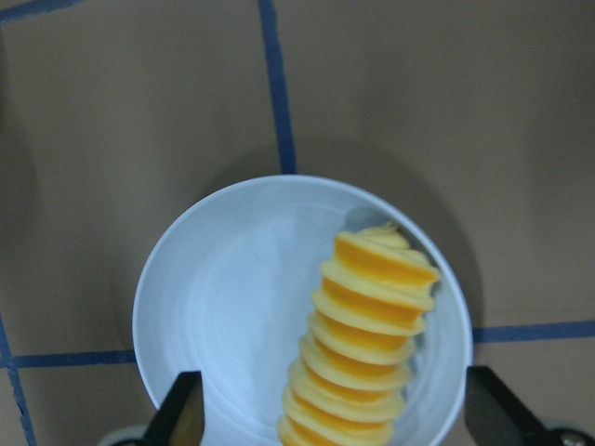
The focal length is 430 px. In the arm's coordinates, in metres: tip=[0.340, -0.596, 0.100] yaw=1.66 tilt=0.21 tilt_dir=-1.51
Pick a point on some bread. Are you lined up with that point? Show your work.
Bread: pixel (362, 334)
Where the gripper would land: (348, 322)
Error right in the picture ~ 0.006 m
Error up in the picture ~ -0.007 m
Picture right, in the arm's axes = (cos(yaw), sin(yaw)) = (cos(1.66), sin(1.66)) = (-0.089, 0.996)
Picture up, in the arm's axes = (-sin(yaw), cos(yaw)) = (-0.996, -0.089)
Move = error right * picture right + error up * picture up = 0.006 * (-0.089, 0.996) + (-0.007) * (-0.996, -0.089) = (0.006, 0.007) m
Goal = tip + move = (0.340, -0.596) + (0.006, 0.007) = (0.346, -0.589) m
Distance to move = sqrt(0.006**2 + 0.007**2) = 0.009 m
Lined up (within 0.02 m)? 0.009 < 0.02, so yes
